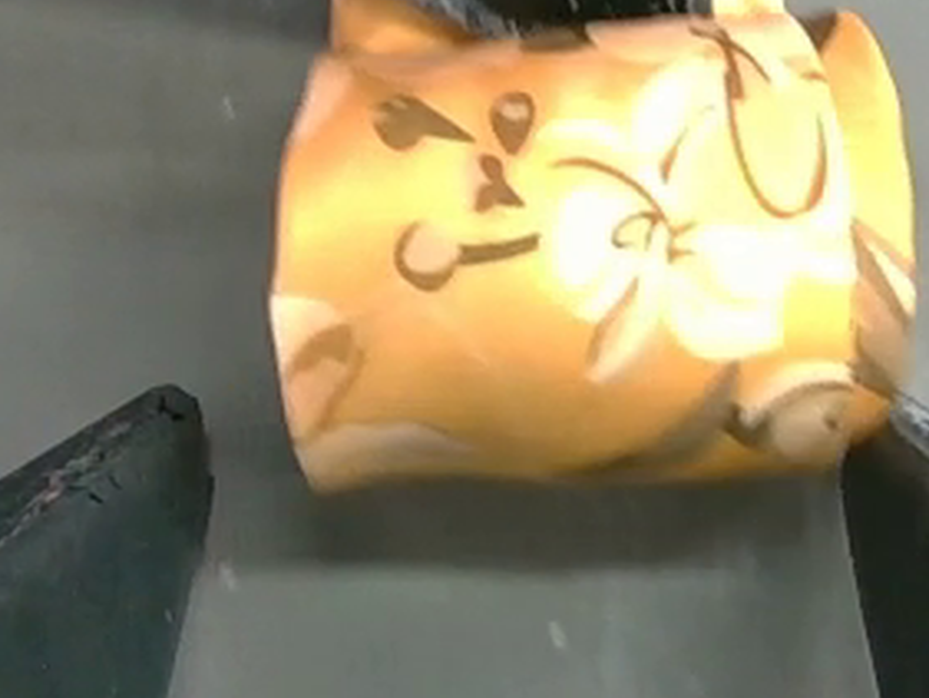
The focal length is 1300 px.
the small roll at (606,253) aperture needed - 5.8 cm.
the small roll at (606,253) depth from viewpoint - 11.5 cm.
